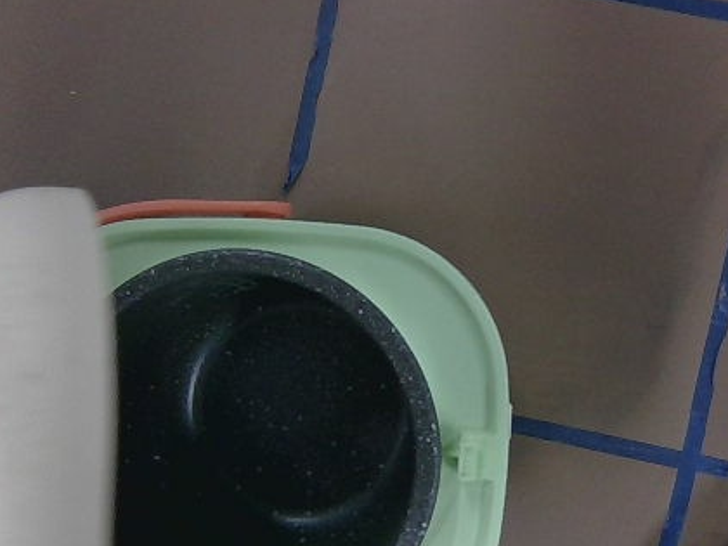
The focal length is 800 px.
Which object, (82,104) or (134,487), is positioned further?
(82,104)

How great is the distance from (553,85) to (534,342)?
0.140 m

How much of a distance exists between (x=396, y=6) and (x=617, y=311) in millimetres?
206

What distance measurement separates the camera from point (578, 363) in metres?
0.430

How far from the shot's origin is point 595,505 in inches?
16.85

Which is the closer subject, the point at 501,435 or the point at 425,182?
the point at 501,435

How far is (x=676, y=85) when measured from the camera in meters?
0.423

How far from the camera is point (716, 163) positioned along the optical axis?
419mm

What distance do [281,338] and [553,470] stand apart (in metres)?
0.166

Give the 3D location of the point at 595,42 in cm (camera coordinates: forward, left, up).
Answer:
(43.0, -12.5, 12.4)

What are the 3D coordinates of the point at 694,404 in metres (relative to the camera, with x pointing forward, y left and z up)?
(0.420, -0.180, -0.072)

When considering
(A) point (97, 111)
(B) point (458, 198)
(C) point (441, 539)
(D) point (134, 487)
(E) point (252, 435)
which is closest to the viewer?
(C) point (441, 539)

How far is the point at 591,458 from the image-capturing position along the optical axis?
0.429 metres

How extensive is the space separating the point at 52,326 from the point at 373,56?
9.72 inches

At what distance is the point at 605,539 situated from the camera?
16.81 inches

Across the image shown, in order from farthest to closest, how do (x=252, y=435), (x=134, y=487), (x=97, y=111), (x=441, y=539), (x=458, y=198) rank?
(x=97, y=111) → (x=458, y=198) → (x=252, y=435) → (x=134, y=487) → (x=441, y=539)

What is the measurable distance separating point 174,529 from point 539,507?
199 millimetres

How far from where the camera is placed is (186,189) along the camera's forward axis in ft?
1.526

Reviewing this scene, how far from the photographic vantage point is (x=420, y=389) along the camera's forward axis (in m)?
0.260

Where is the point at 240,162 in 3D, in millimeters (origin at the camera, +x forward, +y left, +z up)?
(461, 69, 62)

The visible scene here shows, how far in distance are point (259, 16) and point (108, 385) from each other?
25.8 centimetres

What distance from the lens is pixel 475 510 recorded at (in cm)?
26.8

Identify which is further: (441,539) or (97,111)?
(97,111)
